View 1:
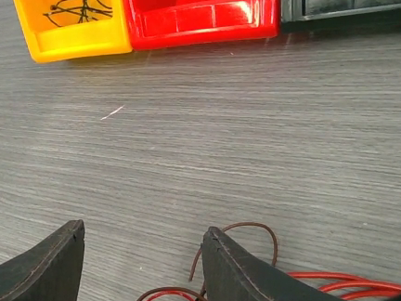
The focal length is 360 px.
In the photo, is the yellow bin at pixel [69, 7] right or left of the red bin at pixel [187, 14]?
left
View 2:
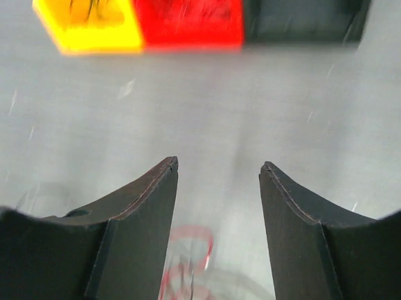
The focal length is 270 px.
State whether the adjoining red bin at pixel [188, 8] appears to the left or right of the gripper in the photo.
left
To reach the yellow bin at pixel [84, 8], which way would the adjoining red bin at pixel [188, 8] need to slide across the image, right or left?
left
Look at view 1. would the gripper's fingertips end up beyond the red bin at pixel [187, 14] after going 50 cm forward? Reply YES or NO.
YES
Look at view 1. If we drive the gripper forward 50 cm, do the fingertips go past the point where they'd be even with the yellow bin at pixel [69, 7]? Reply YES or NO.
YES
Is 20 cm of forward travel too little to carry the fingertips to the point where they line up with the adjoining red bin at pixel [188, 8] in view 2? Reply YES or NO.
YES
